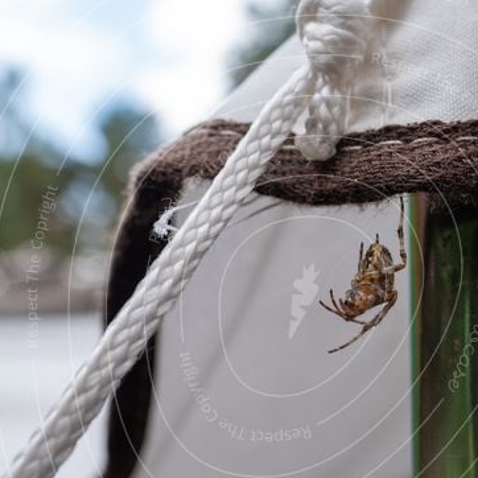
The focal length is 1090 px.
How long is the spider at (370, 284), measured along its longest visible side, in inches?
Somewhere around 1.2 inches.
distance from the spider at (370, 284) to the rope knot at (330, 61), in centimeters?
Roughly 4.1 centimeters.
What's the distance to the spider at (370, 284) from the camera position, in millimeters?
The camera is 202 millimeters from the spider at (370, 284).
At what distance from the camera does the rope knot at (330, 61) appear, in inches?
Approximately 7.7 inches.
